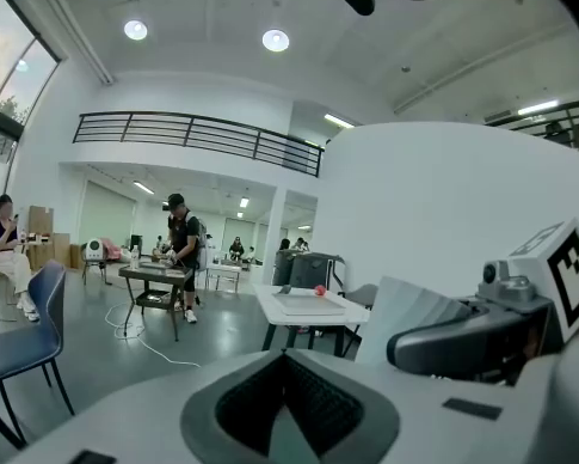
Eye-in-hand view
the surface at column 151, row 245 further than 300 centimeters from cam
Yes

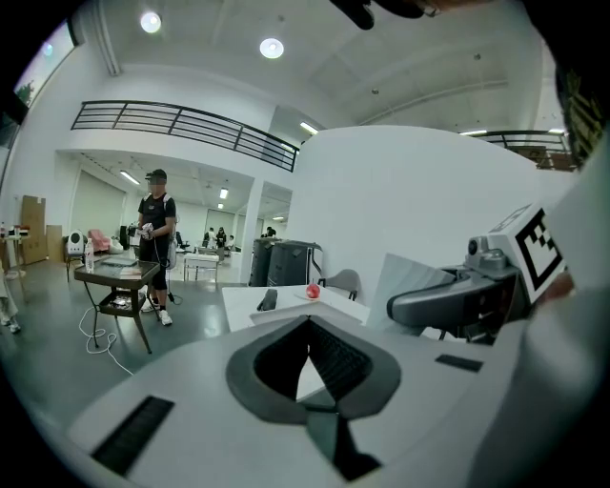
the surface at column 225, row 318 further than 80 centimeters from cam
Yes

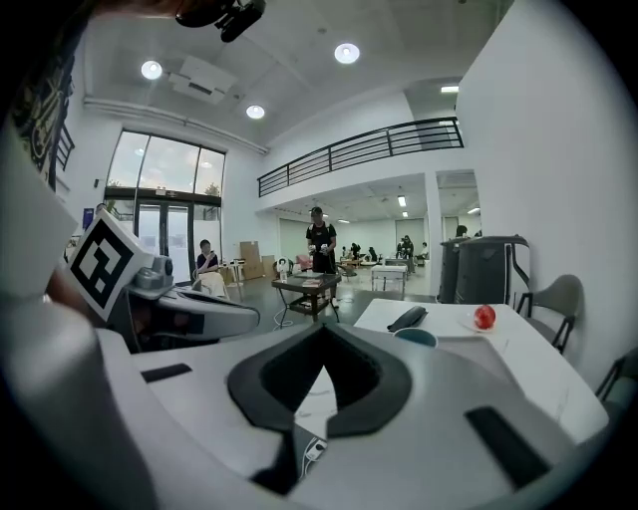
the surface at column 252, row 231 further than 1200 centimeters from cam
No

